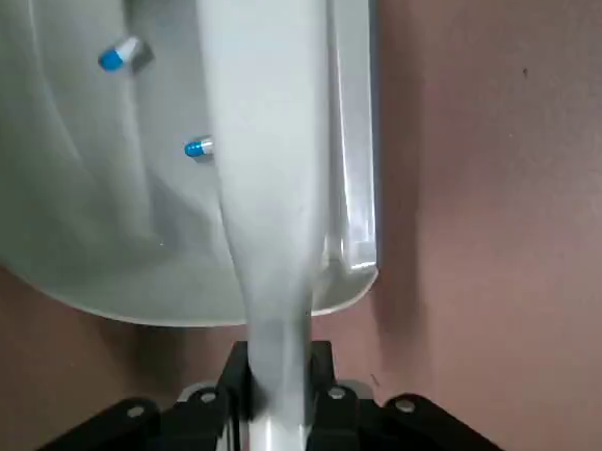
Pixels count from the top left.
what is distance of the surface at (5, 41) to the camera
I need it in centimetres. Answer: I'd estimate 19.3 centimetres.
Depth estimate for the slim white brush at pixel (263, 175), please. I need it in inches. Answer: Close to 4.6 inches.
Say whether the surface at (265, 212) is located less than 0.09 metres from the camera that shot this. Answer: No
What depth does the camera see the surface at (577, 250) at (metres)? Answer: Its depth is about 0.207 metres.
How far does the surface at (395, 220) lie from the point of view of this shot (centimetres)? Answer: I'd estimate 21.1 centimetres.
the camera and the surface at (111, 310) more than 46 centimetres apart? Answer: No
